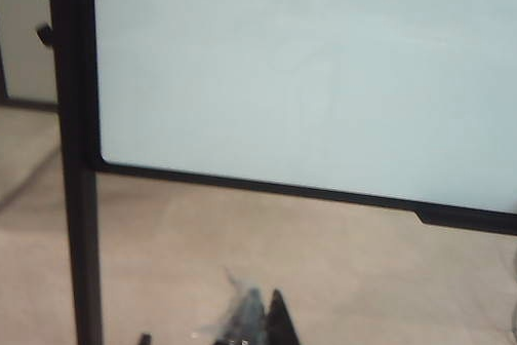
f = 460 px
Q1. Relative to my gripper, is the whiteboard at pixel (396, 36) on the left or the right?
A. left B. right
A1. B. right

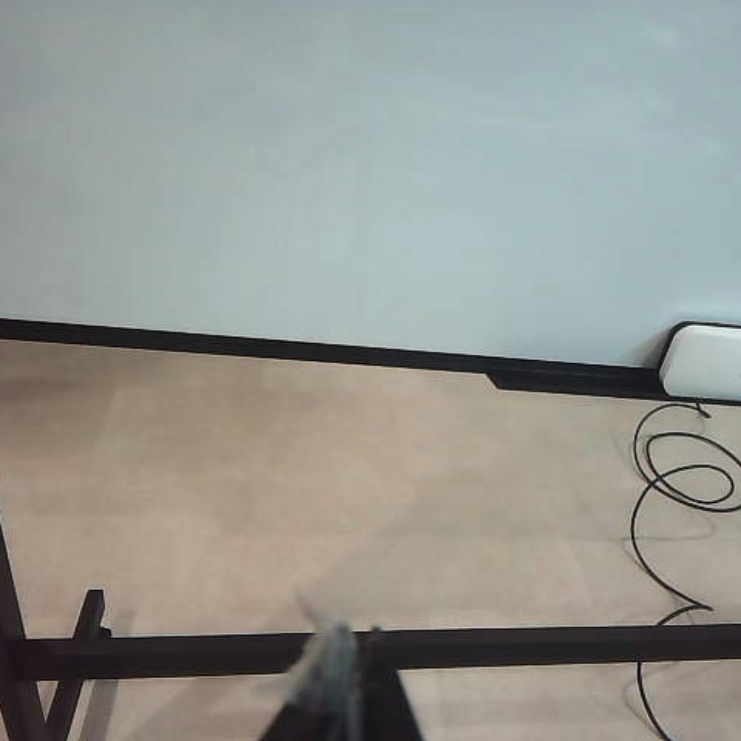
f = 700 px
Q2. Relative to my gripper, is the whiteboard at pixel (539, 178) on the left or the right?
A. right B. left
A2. A. right

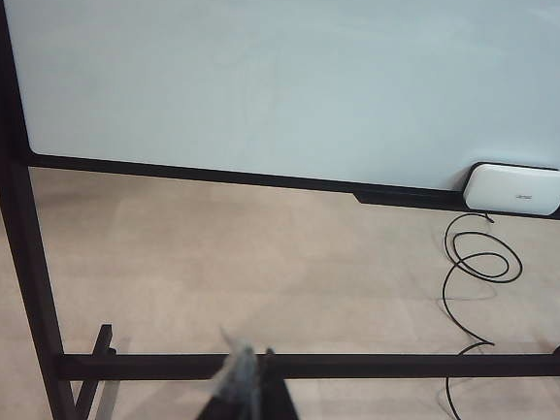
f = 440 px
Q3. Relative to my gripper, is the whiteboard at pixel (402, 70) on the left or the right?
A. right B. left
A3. A. right

